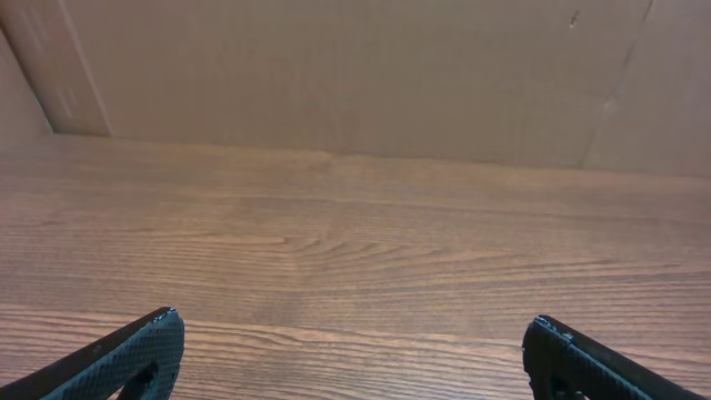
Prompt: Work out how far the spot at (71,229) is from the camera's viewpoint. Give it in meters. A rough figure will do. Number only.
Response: 0.40

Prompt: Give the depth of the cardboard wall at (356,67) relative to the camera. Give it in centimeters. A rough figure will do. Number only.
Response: 54

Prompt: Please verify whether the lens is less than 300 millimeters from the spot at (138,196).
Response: No

